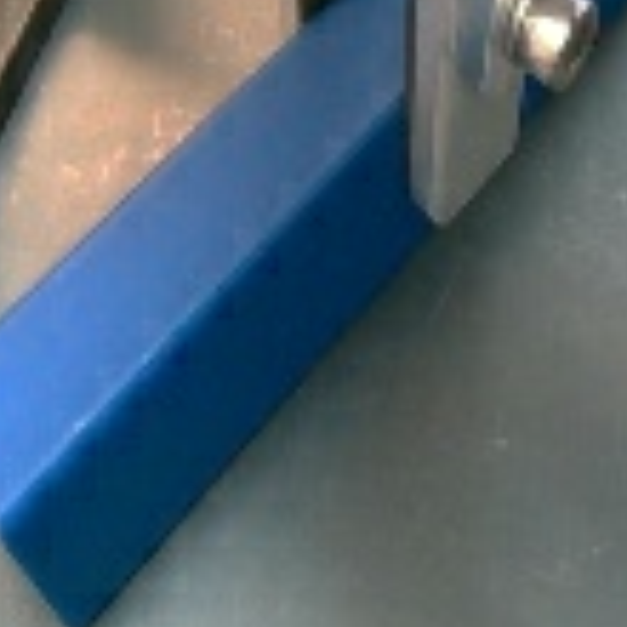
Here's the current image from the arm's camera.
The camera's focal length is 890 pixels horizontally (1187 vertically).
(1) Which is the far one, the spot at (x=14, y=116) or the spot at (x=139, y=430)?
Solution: The spot at (x=14, y=116), I'd say.
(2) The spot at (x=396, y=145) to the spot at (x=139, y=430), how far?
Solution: About 5.0 centimetres apart.
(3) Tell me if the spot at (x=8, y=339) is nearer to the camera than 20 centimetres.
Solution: yes
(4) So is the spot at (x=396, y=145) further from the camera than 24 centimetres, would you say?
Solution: no
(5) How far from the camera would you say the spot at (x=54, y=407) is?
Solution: Roughly 11.5 centimetres.
